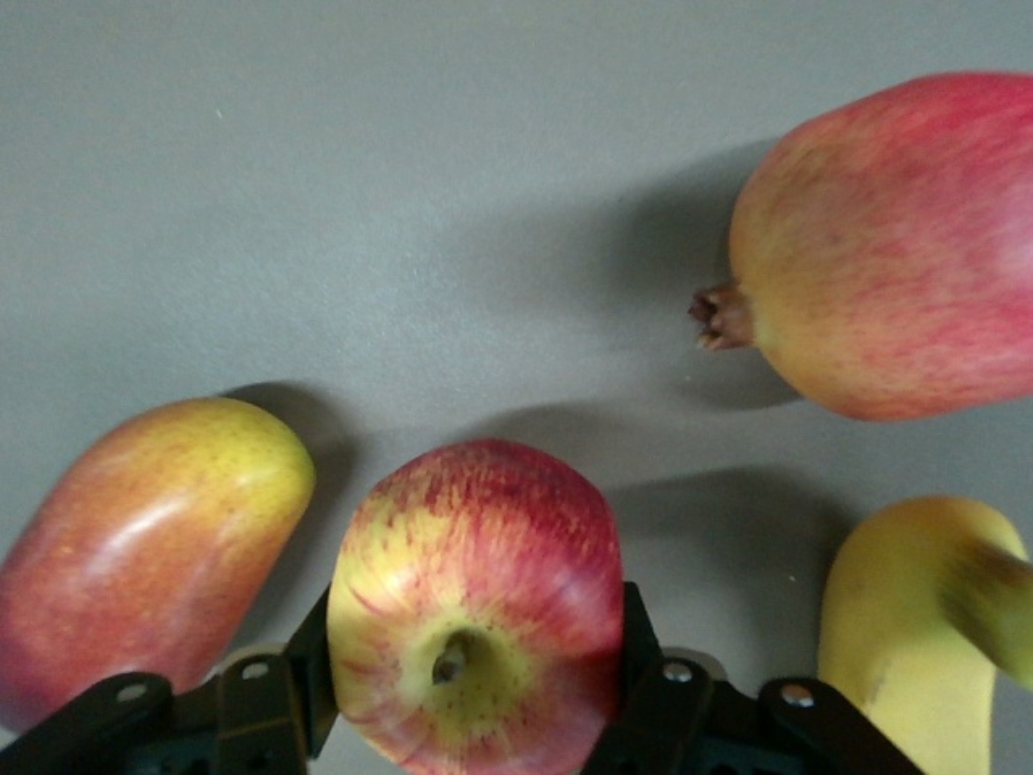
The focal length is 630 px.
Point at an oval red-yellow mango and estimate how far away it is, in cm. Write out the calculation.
Pixel: (146, 551)
Endpoints: (37, 720), (247, 404)
Apparent size = sqrt((247 - 37)^2 + (720 - 404)^2) = 379 px
Physical size: about 9.9 cm
Distance from the camera = focal length * physical size / apparent size = 630 * 9.9 / 379 = 16.5 cm
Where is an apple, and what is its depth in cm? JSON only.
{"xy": [478, 599], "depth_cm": 12.0}
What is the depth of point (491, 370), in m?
0.19
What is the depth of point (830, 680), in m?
0.18
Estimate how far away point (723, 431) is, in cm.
18.8
